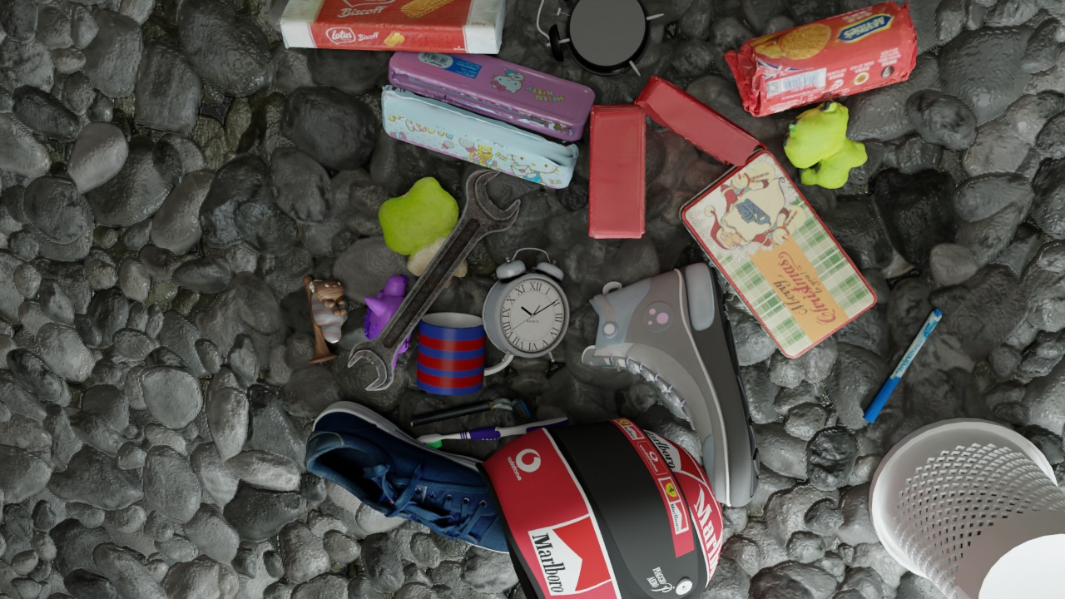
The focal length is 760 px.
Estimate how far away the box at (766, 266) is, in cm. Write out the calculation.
Edge pixels: (720, 178), (835, 332)
True size across the line of sight: about 20.3 cm
Apparent size = sqrt((835 - 720)^2 + (332 - 178)^2) = 192 px
Depth = focal length * true size / apparent size = 760 * 20.3 / 192 = 80.4 cm
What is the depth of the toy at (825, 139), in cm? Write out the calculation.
Edge pixels: (806, 110), (841, 186)
True size across the line of sight: about 8.5 cm
Apparent size = sqrt((841 - 806)^2 + (186 - 110)^2) = 84 px
Depth = focal length * true size / apparent size = 760 * 8.5 / 84 = 76.9 cm
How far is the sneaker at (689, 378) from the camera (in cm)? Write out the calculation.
Edge pixels: (672, 270), (726, 506)
True size across the line of sight: about 24.7 cm
Apparent size = sqrt((726 - 672)^2 + (506 - 270)^2) = 242 px
Depth = focal length * true size / apparent size = 760 * 24.7 / 242 = 77.6 cm
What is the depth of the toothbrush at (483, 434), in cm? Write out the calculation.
Edge pixels: (416, 440), (567, 420)
True size across the line of sight: about 17.9 cm
Apparent size = sqrt((567 - 416)^2 + (440 - 420)^2) = 152 px
Depth = focal length * true size / apparent size = 760 * 17.9 / 152 = 89.5 cm
